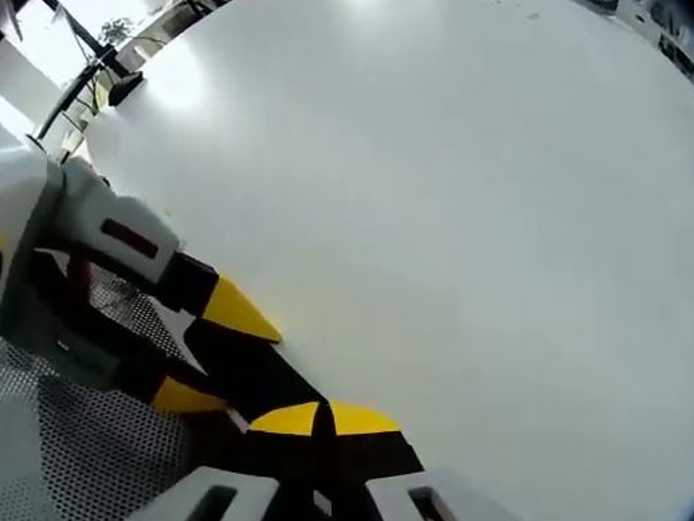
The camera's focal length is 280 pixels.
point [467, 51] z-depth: 0.21 m
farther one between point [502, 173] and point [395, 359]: point [502, 173]
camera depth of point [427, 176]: 0.17 m
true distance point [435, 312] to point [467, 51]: 0.26 m
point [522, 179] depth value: 0.15 m
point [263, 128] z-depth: 0.21 m
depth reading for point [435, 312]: 0.14 m
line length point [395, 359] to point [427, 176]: 0.11 m
